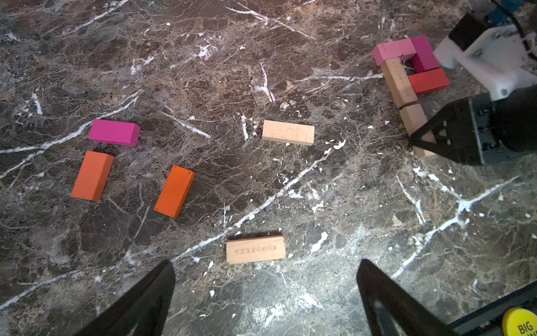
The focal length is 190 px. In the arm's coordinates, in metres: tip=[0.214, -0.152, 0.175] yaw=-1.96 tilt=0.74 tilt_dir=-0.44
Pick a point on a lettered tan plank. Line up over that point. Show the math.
Lettered tan plank: at (255, 249)
Where the gripper would land: (258, 238)
Error right in the image ≈ -0.005 m
Error up in the image ≈ -0.013 m
Image right, in the arm's axes = (cos(yaw), sin(yaw)) = (cos(-1.96), sin(-1.96)) = (-0.379, -0.925)
Image up, in the arm's axes = (-sin(yaw), cos(yaw)) = (0.925, -0.379)
Move = error right · image right + error up · image up = -0.005 · (-0.379, -0.925) + (-0.013) · (0.925, -0.379) = (-0.010, 0.010) m
Goal = tip + move = (0.214, -0.152) + (-0.010, 0.010) = (0.204, -0.142) m
Length of the move = √((-0.010)² + 0.010²) = 0.014 m
Lined up to begin with (within 0.02 m)? 0.014 < 0.02, so yes
